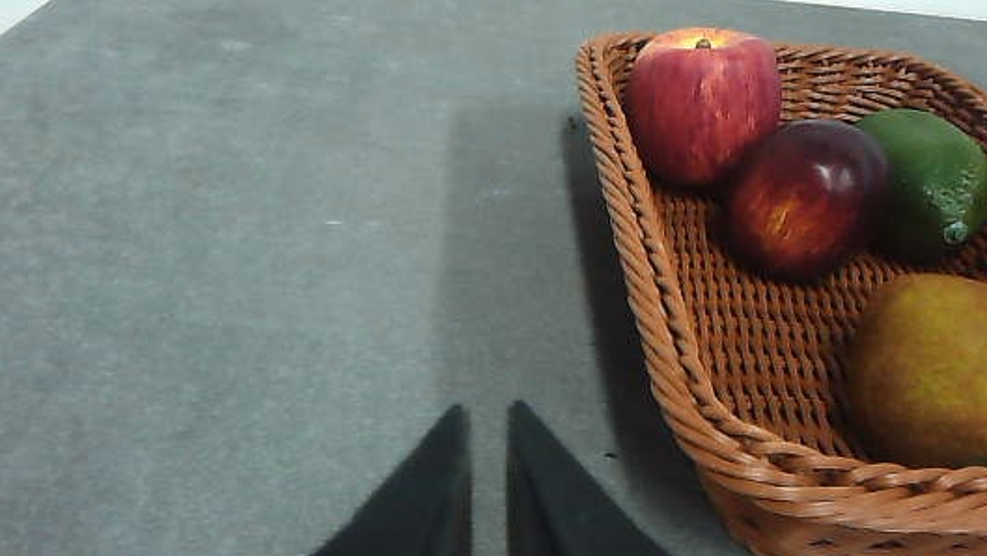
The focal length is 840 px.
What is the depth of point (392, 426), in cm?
27.4
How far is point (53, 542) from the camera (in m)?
0.227
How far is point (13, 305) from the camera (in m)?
0.305
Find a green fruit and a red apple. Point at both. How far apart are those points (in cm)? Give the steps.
Green fruit: pixel (943, 176), depth ≈ 34.1 cm
Red apple: pixel (706, 84), depth ≈ 36.4 cm
Offset in the image plane ≈ 9.8 cm
Depth offset = 36.4 − 34.1 = 2.3 cm
Total distance = √(offset in the image plane² + depth offset²) = √(9.8² + 2.3²) = 10.1 cm
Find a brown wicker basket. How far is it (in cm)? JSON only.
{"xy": [743, 349], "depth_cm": 30.9}
